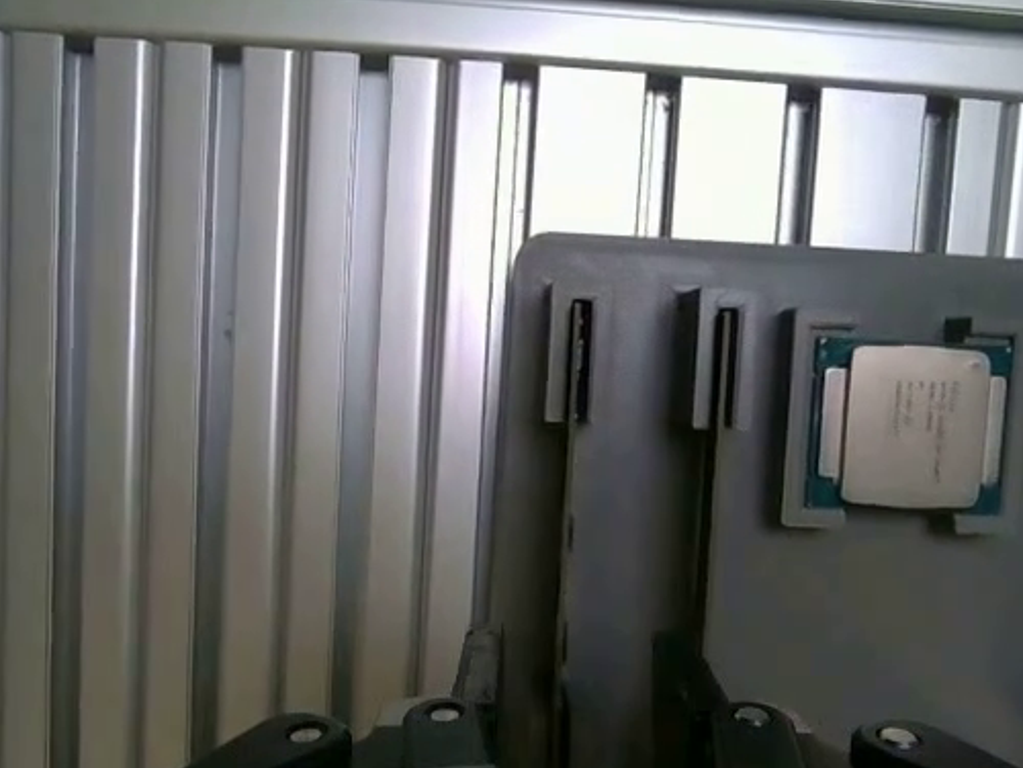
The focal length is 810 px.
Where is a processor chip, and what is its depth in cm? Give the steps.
Position in the image: (917, 398)
Edges: (910, 506), (921, 347)
Span in pixels = √((921 − 910)² + (506 − 347)²) = 159 px
Actual span ≈ 4.2 cm
Depth = focal length × actual span / span in pixels = 810 × 4.2 / 159 = 21.4 cm
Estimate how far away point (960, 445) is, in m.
0.21
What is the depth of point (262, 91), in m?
0.22
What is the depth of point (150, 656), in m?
0.23
